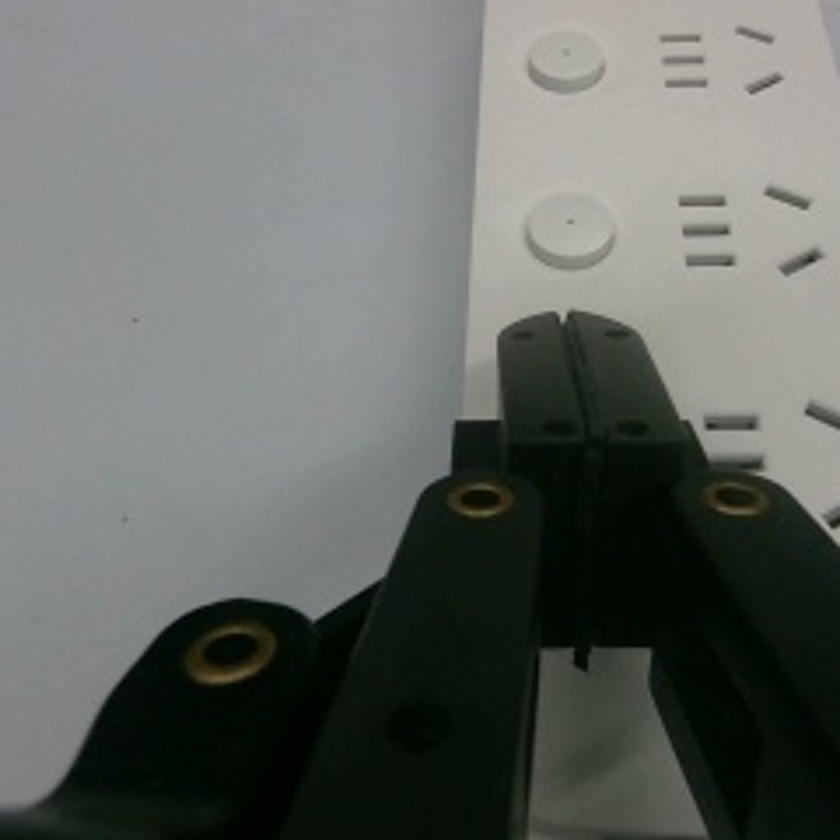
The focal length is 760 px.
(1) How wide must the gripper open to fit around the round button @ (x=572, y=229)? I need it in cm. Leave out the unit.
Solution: 1.6
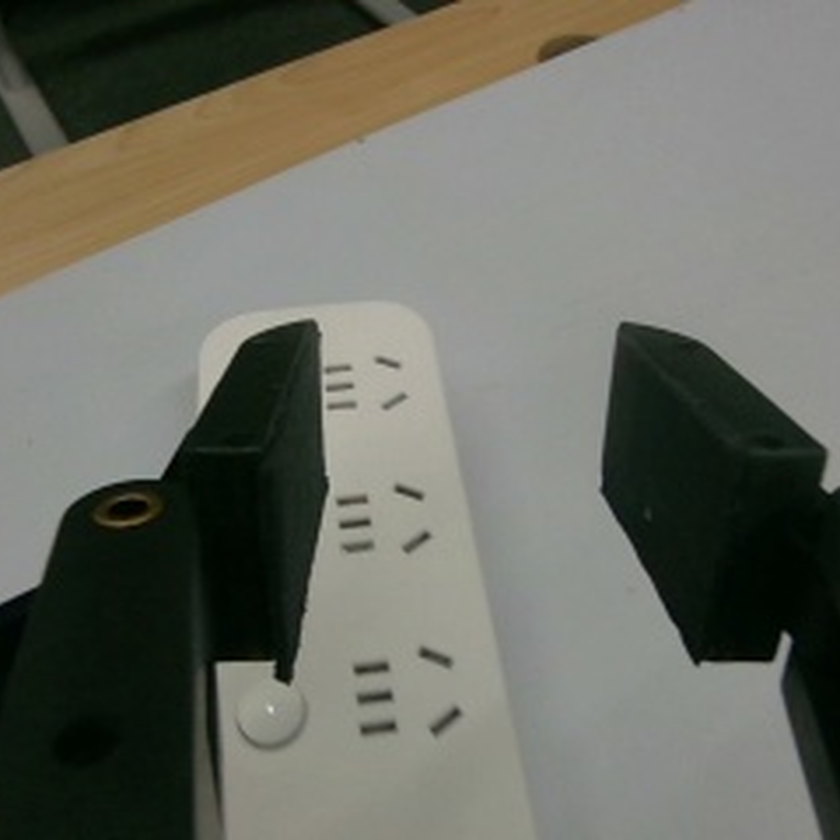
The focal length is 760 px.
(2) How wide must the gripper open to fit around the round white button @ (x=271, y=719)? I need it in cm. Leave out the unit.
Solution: 1.5
